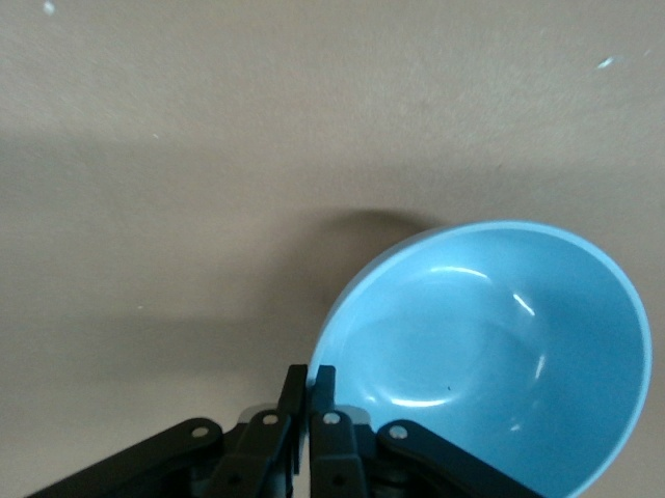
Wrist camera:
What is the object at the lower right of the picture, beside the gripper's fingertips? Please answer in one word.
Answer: Bowl
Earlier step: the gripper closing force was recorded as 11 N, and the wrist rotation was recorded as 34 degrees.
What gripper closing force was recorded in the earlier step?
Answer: The recorded gripper closing force was 11 N.
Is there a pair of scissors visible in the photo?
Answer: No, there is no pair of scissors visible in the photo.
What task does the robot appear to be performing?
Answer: Gripping a bowl by its rim
Estimate depth: the blue bowl at x=498, y=353.
Answer: Approx. 7.4 inches
